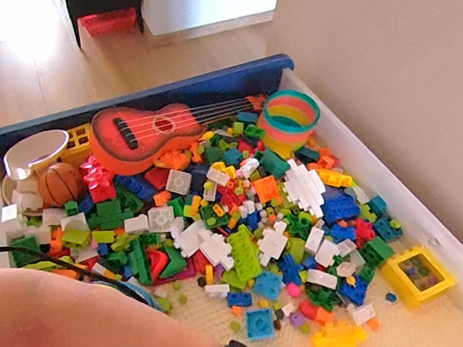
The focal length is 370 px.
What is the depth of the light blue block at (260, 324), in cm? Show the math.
Opposite edges: (260, 308), (260, 340)
Physical size ≈ 3.9 cm
Size in the image = 340 - 308 = 32 px
Depth = focal length · physical size / size in the image = 370 · 3.9 / 32 = 45.1 cm
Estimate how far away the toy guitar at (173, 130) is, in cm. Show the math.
Opposite edges: (90, 125), (261, 110)
Physical size ≈ 27.8 cm
Size in the image = √((261 - 90)² + (125 - 110)²) = 172 px
Depth = focal length · physical size / size in the image = 370 · 27.8 / 172 = 59.8 cm
